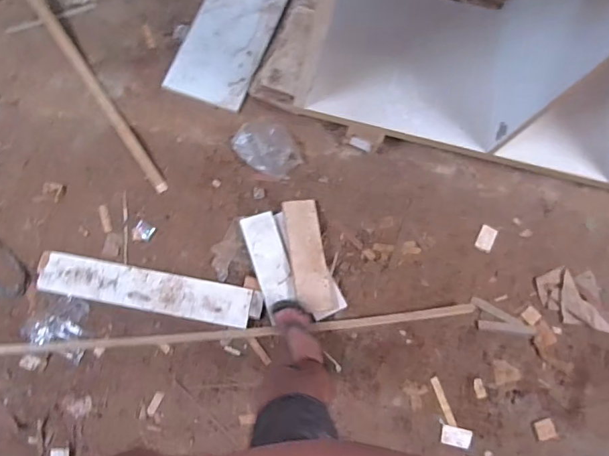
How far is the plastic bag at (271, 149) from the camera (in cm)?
152.4
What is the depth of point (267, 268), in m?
1.411
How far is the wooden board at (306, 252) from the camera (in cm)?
141.8
